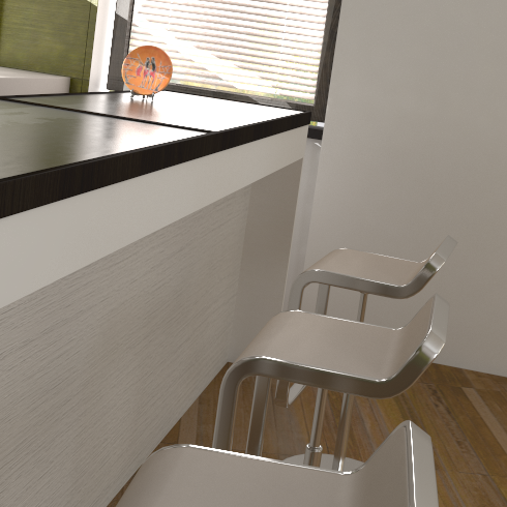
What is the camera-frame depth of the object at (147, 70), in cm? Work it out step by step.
Edges: (121, 70), (172, 70)
Physical size across the line of sight ≈ 18.3 cm
Size in the image = 172 − 121 = 51 px
Focal length ≈ 920 px
Distance from the camera = focal length × physical size / size in the image = 920 × 18.3 / 51 = 330.1 cm
